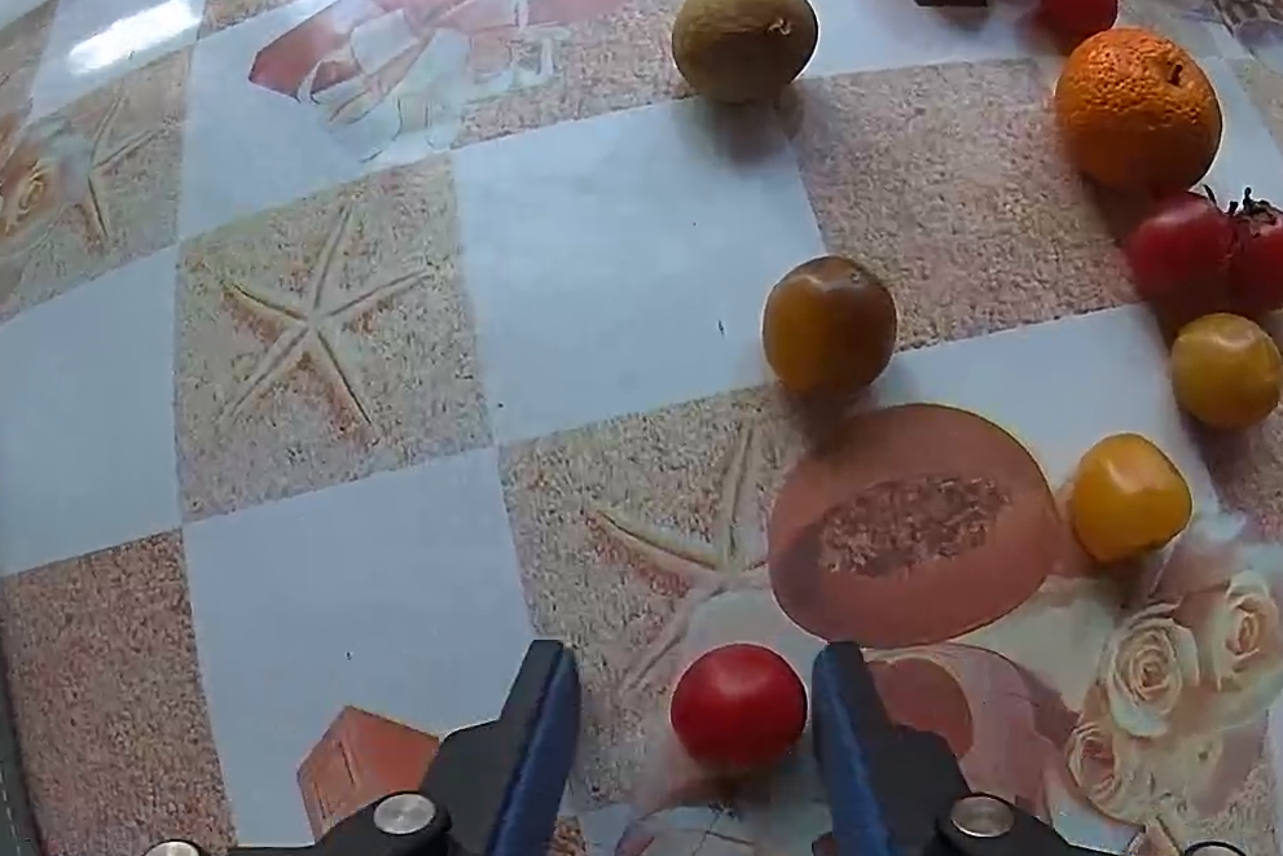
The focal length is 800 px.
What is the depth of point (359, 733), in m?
0.123
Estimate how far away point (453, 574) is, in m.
0.129
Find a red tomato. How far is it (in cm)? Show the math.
Location: (737, 703)
Edges: (682, 751), (793, 668)
Size in pixels = sqrt((793 - 682)^2 + (751 - 668)^2) = 139 px
Actual size: about 2.1 cm
Distance from the camera = focal length * actual size / size in pixels = 800 * 2.1 / 139 = 12.1 cm
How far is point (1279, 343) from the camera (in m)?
0.142
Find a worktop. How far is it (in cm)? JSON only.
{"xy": [559, 247], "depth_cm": 14.3}
